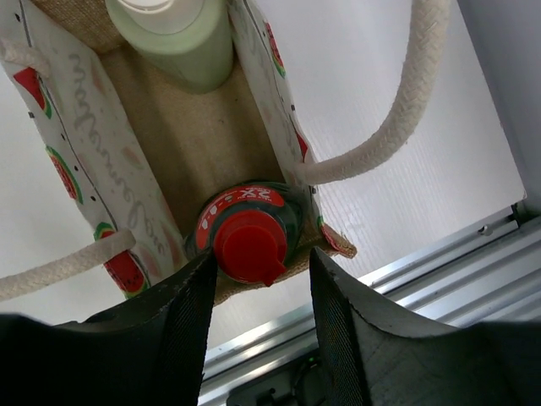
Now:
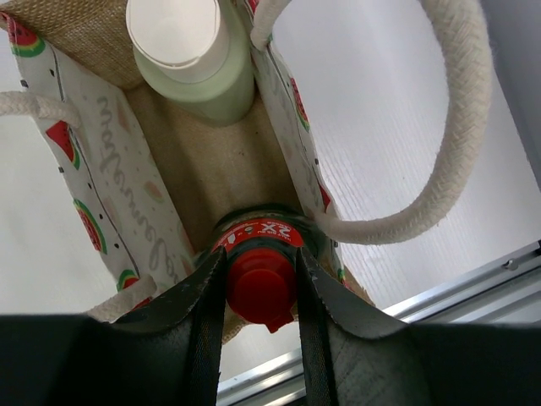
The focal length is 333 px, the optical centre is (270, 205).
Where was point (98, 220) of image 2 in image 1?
[73, 171]
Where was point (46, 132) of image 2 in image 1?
[14, 76]
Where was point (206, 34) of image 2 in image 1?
out of view
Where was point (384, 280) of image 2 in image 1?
[364, 246]
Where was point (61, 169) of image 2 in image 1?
[31, 114]
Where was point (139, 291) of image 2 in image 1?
[118, 242]
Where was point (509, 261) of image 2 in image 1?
[484, 227]
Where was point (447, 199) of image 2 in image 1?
[414, 109]
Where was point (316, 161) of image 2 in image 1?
[293, 107]
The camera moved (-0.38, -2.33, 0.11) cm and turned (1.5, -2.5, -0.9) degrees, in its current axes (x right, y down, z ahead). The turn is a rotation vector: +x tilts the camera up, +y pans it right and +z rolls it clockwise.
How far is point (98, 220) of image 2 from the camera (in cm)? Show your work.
In image 1: (73, 171)
Lens distortion: small
Corrected for the turn = (73, 171) rotated by (-1.5, 2.5, 0.9) degrees = (93, 178)
Parallax in y = 178 - 220 = -42 px
Pixels from centre = 178 - 205 = -27 px
Depth = (focal length * move down - pixels from centre * move ahead) / parallax = (333 * (-2.33) - (-27) * 0.11) / (-42) = (-775.89 - (-2.97)) / (-42) = -772.92 / (-42) = 18.4 cm
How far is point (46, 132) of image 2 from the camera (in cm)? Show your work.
In image 1: (14, 76)
Lens distortion: small
Corrected for the turn = (14, 76) rotated by (-1.5, 2.5, 0.9) degrees = (41, 86)
Parallax in y = 86 - 132 = -46 px
Pixels from centre = 86 - 205 = -119 px
Depth = (focal length * move down - pixels from centre * move ahead) / parallax = (333 * (-2.33) - (-119) * 0.11) / (-46) = (-775.89 - (-13.09)) / (-46) = -762.8 / (-46) = 16.6 cm
